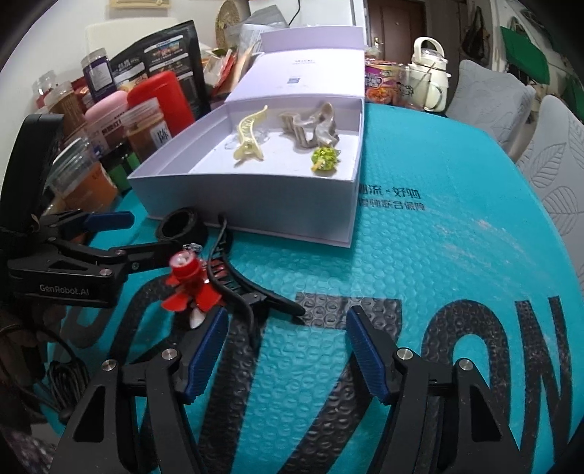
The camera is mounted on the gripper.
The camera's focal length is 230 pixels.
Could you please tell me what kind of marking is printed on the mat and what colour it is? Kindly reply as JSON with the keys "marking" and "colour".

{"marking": "large lettering", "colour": "black"}

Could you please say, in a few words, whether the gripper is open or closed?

The gripper is open.

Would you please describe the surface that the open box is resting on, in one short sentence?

The box is resting on a flat teal surface with printing on it.

how far is the mat at pixel x=438, y=255 from the red flower clip at pixel x=190, y=284 in real life
Measure in cm. Number only.

18.2

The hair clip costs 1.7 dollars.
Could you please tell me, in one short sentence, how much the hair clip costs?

The hair clip costs 1.7 dollars.

